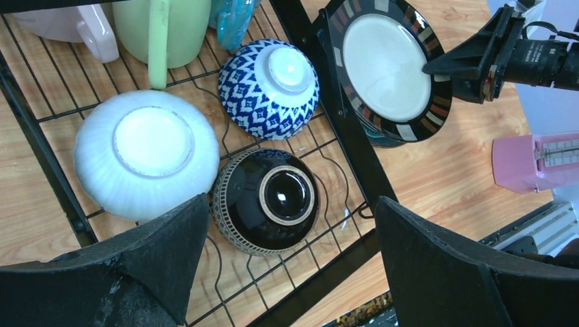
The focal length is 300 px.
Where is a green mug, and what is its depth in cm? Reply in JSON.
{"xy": [162, 37], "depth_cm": 22.5}
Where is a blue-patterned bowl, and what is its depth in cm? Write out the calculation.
Location: (268, 76)
Endpoints: (235, 53), (305, 124)
Size in the image = √((305 - 235)² + (124 - 53)²) = 100 px
True size ≈ 10.3 cm
Distance = focal length · true size / size in the image = 300 · 10.3 / 100 = 30.9 cm
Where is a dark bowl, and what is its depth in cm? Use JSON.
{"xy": [266, 197], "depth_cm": 25.1}
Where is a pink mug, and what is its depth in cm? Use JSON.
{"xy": [51, 24], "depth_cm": 25.1}
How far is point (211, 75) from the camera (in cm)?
34.0
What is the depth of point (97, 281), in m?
0.063
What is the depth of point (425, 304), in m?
0.093
